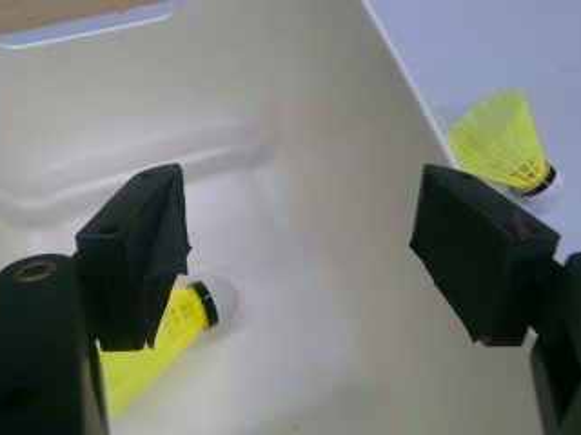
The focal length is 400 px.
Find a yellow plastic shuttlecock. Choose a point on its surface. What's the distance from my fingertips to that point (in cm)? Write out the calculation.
Where the fingertips would meet: at (299, 200), depth ≈ 10.8 cm
Yellow plastic shuttlecock: at (494, 142), depth ≈ 23.8 cm
Ahead = object depth - fingertip depth = 23.8 - 10.8 = 13.0 cm
Right of the fingertips ≈ 12.5 cm
Down from the fingertips ≈ -4.2 cm
Total distance = sqrt(ahead^2 + right^2 + down^2) = sqrt(13.0^2 + 12.5^2 + (-4.2)^2) = 18.5 cm
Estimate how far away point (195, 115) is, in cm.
25.7
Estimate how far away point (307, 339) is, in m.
0.236
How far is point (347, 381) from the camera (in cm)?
23.2
